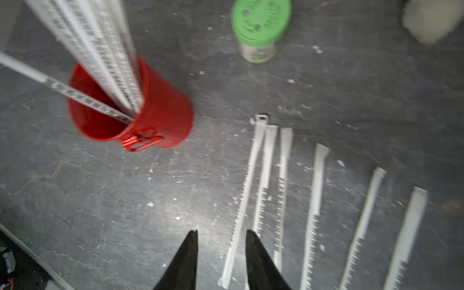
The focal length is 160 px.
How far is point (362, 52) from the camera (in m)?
0.212
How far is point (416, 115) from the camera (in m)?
0.196
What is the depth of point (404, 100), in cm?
19.9
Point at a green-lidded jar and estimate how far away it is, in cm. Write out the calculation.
Location: (260, 17)
Edges: (234, 31), (284, 31)
Span in pixels = 284 - 234 = 50 px
Real span ~ 5.9 cm
Distance from the camera = focal length * real span / span in pixels = 160 * 5.9 / 50 = 18.9 cm
